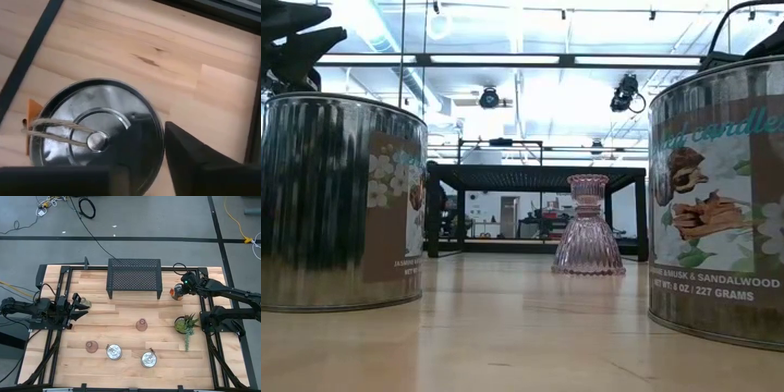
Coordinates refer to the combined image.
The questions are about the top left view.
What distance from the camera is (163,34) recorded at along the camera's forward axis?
0.724 ft

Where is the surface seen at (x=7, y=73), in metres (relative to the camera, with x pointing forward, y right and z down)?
(0.205, -0.140, -0.027)

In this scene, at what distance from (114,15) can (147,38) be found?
52 mm

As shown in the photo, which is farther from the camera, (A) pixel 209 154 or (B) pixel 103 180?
(A) pixel 209 154

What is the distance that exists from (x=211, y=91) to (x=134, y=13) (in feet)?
0.454

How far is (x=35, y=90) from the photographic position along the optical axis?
0.202m

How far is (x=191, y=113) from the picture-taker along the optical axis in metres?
0.201

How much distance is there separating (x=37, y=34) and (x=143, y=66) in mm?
133

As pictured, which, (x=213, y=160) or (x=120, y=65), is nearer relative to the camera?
(x=213, y=160)

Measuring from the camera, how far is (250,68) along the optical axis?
0.705 ft

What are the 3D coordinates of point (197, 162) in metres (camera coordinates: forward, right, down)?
(0.061, 0.024, 0.023)

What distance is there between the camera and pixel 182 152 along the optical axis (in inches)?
2.94

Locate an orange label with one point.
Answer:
(33, 111)

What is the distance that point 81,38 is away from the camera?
216 mm

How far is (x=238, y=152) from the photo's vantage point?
193 millimetres

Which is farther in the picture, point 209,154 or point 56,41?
point 56,41

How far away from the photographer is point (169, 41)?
21.9 centimetres
